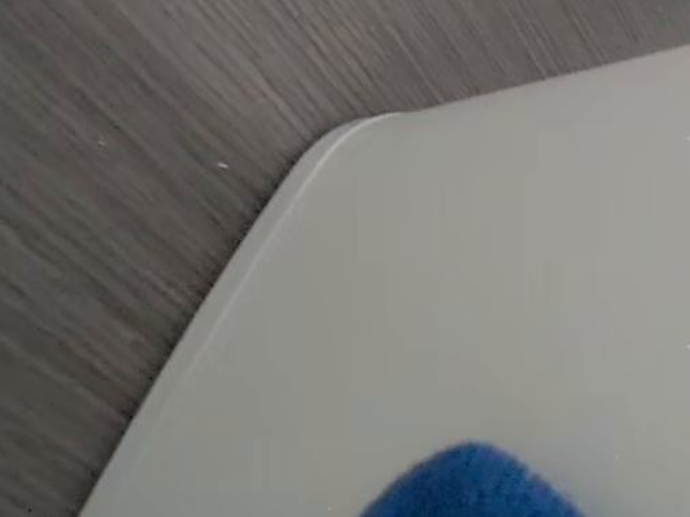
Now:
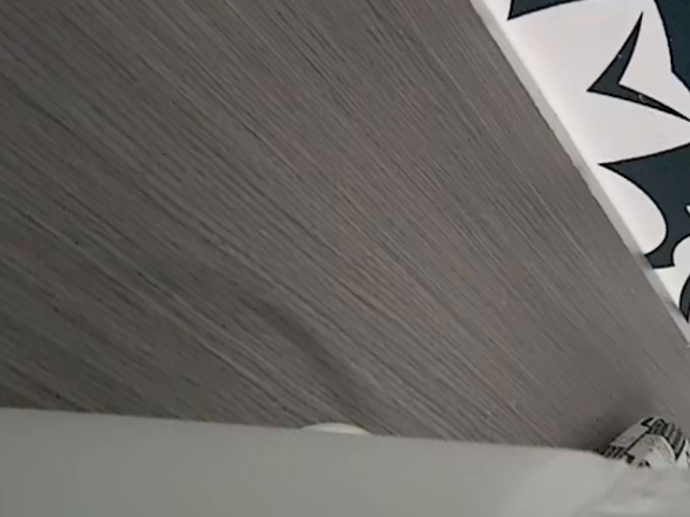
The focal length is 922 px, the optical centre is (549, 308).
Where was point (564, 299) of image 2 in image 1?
out of view
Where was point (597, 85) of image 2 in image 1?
out of view
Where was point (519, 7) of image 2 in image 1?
out of view
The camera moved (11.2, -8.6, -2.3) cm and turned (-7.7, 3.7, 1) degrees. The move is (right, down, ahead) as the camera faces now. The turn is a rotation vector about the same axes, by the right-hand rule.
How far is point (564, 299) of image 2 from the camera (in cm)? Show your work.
Same point in image 1: out of view, so can't triangulate
Depth by eye ≈ 52.6 cm
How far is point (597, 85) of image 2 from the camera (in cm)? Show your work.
Same point in image 1: out of view, so can't triangulate
Depth by eye ≈ 54.5 cm
